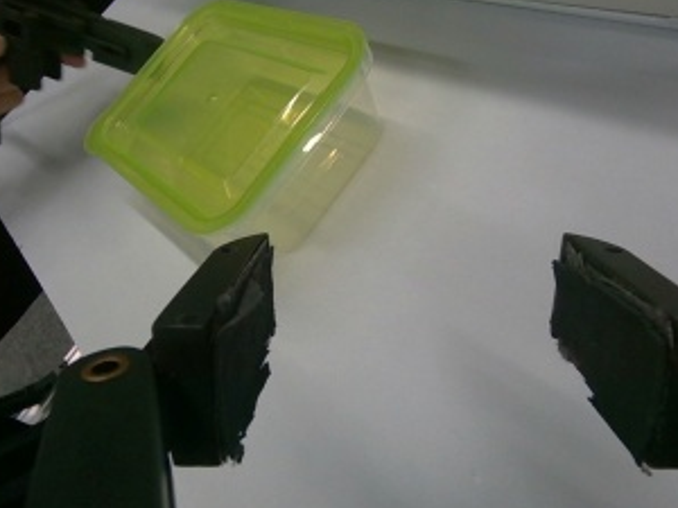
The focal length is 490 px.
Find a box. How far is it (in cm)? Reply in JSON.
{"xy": [238, 132], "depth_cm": 21.2}
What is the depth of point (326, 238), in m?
0.23
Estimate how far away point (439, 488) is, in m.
0.16
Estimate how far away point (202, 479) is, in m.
0.20
